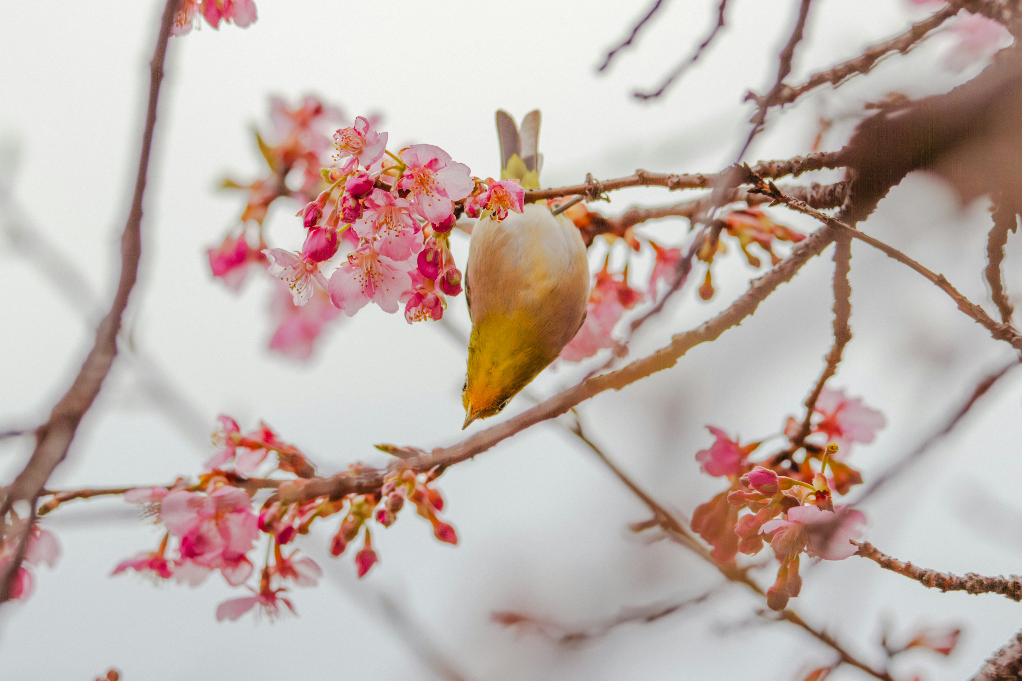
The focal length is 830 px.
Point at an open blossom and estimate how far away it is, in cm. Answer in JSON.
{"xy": [815, 533], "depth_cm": 22.5}
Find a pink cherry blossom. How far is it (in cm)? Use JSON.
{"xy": [213, 529], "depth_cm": 29.2}
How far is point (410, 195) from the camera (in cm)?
24.1
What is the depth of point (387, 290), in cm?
26.4
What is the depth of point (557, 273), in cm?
29.5
